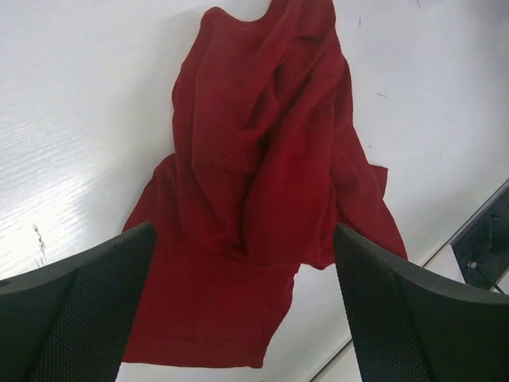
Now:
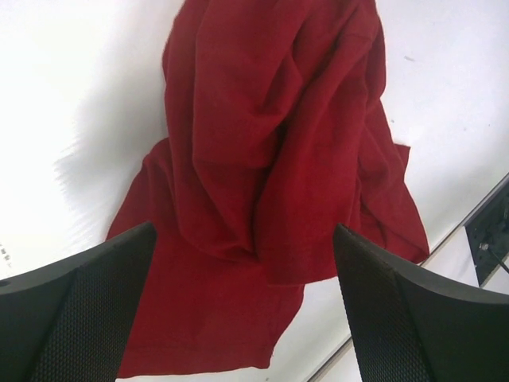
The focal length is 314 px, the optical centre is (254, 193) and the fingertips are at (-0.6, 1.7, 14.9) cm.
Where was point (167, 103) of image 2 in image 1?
[174, 125]
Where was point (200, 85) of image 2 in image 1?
[197, 108]
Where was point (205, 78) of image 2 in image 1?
[202, 103]
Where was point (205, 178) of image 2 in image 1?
[202, 179]
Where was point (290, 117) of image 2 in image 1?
[271, 134]
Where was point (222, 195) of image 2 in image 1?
[216, 194]
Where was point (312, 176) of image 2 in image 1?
[290, 180]
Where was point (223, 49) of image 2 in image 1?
[216, 83]
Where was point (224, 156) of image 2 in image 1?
[217, 161]
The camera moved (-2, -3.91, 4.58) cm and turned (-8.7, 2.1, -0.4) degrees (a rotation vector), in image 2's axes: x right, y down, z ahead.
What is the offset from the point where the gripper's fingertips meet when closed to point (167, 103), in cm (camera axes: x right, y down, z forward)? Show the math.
In image 1: (174, 125)
Lens distortion: small
Corrected for the turn = (174, 125) rotated by (8.7, -2.1, 0.4) degrees = (158, 71)
Parallax in y = 71 - 103 = -32 px
Pixels from centre = 71 - 193 = -122 px
Depth = (focal length × move down - pixels from centre × move ahead) / parallax = (314 × (-3.91) - (-122) × 4.58) / (-32) = (-1227.74 - (-558.76)) / (-32) = -668.98 / (-32) = 20.9 cm
Right of the camera = (x - centre x) × depth / focal length = (167 - 254) × 20.9 / 314 = -5.8 cm
Down from the camera = (y - centre y) × depth / focal length = (103 - 193) × 20.9 / 314 = -6.0 cm
From the fingertips = (right, down, depth) - fingertips = (-5.8, -6.0, 20.9) - (-0.6, 1.7, 14.9) = (-5.2, -7.7, 6.0) cm
Would the fingertips close on that exact spot? no
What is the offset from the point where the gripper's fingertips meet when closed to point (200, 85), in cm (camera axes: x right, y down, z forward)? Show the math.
In image 1: (197, 108)
Lens distortion: small
Corrected for the turn = (197, 108) rotated by (8.7, -2.1, 0.4) degrees = (182, 53)
Parallax in y = 53 - 85 = -32 px
Pixels from centre = 53 - 193 = -140 px
Depth = (focal length × move down - pixels from centre × move ahead) / parallax = (314 × (-3.91) - (-140) × 4.58) / (-32) = (-1227.74 - (-641.2)) / (-32) = -586.54 / (-32) = 18.3 cm
Right of the camera = (x - centre x) × depth / focal length = (200 - 254) × 18.3 / 314 = -3.1 cm
Down from the camera = (y - centre y) × depth / focal length = (85 - 193) × 18.3 / 314 = -6.3 cm
From the fingertips = (right, down, depth) - fingertips = (-3.1, -6.3, 18.3) - (-0.6, 1.7, 14.9) = (-2.5, -8.0, 3.4) cm
Would the fingertips close on that exact spot? no
